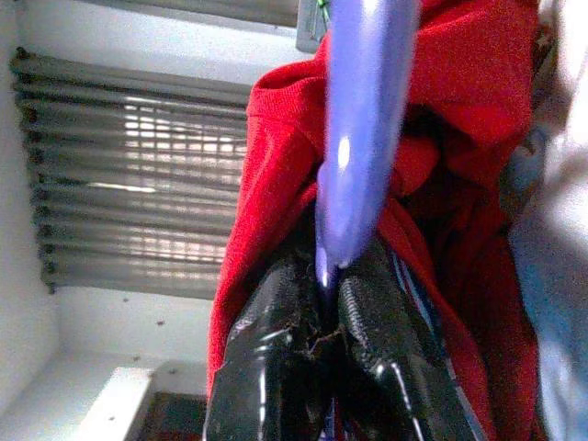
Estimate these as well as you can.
<question>Which one is more distant from the lens: the surface at (479, 98) or the surface at (359, 283)? Tell me briefly.</question>
<answer>Farther: the surface at (479, 98)</answer>
<question>What depth would a depth sensor at the camera report for the surface at (271, 189)? Tell me briefly.</question>
<answer>Maybe 0.080m.</answer>
<question>Tell me how far it is between the surface at (469, 29) and the surface at (359, 283). Tell me briefly.</question>
<answer>My estimate is 0.073m.</answer>
<question>How far away from the viewer does the surface at (335, 254) sit? Tell me briefly.</question>
<answer>Its depth is about 0.070m.</answer>
<question>What's the camera depth reading for the surface at (469, 29)? Tell me briefly.</question>
<answer>Estimated at 0.094m.</answer>
